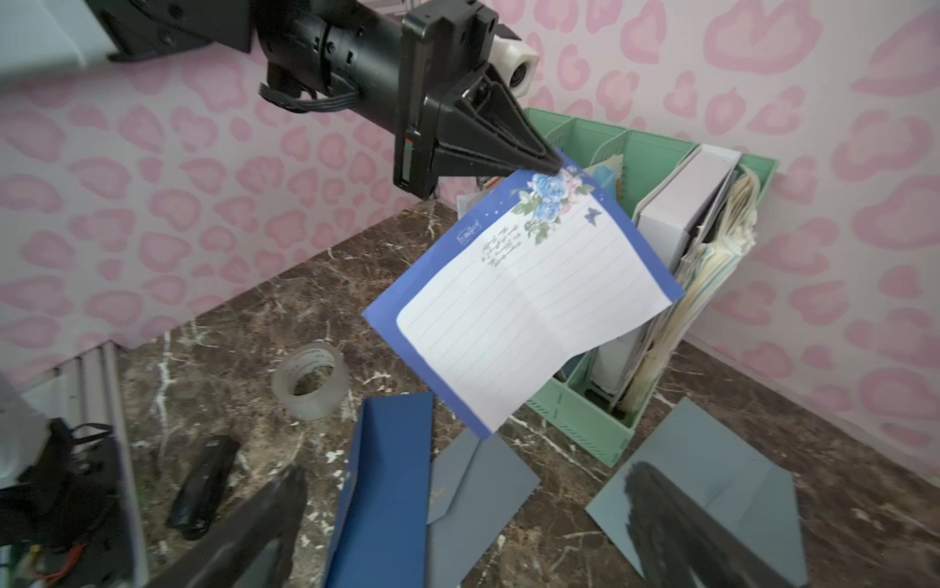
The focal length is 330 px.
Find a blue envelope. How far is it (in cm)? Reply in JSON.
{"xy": [386, 488], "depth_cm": 40.6}
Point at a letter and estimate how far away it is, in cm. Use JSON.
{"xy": [528, 305], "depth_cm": 22.7}
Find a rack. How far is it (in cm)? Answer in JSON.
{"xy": [584, 427], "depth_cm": 40.4}
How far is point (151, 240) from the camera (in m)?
0.576
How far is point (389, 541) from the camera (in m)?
0.368
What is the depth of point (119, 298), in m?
0.581
